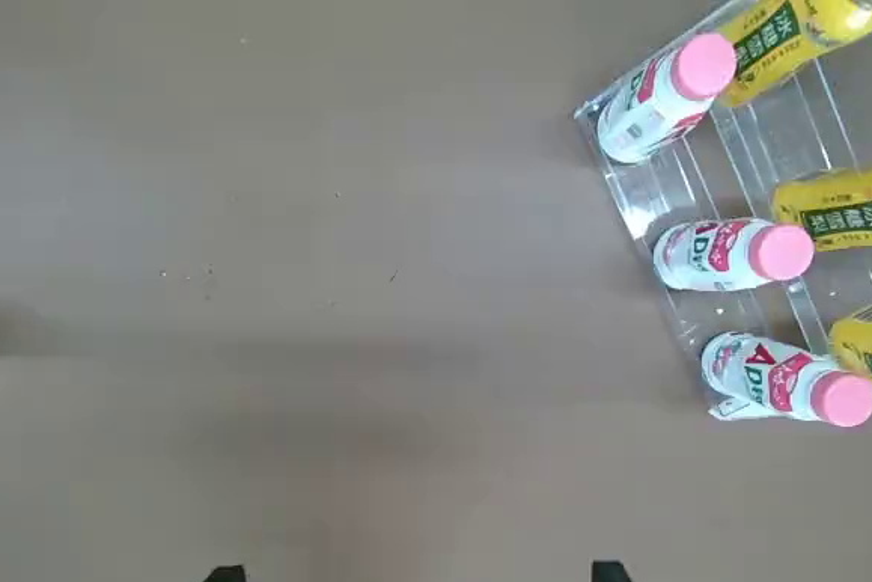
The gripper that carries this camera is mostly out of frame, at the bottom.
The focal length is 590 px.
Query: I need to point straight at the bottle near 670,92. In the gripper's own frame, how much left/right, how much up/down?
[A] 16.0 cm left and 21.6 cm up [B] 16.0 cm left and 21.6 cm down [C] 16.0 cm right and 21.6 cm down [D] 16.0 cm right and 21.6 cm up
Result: [D]
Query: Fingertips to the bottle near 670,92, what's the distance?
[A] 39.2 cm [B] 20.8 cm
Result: [A]
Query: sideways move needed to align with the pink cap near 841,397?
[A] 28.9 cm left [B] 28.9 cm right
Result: [B]
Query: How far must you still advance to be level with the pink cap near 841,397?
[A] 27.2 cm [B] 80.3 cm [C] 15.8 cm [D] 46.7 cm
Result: [A]
